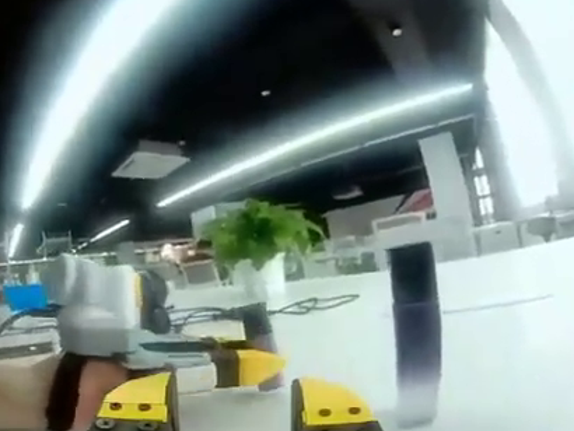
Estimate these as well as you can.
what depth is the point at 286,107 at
About 3.39 m
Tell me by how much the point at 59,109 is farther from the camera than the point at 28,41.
About 0.88 m
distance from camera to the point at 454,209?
About 4.31 m
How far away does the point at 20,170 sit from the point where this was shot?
About 2.78 m
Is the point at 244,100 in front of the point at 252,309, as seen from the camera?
No
